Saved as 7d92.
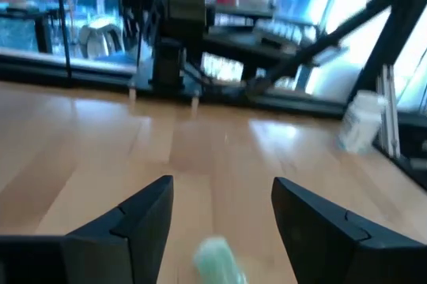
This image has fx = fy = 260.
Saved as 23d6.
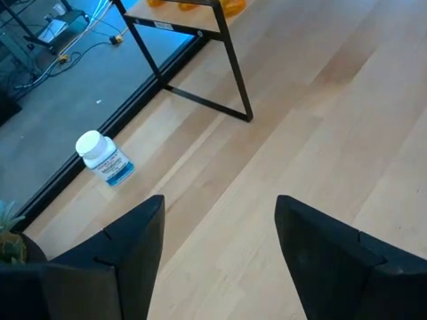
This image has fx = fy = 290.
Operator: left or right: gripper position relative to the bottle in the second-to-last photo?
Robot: left
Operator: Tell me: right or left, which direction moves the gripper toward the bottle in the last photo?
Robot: left
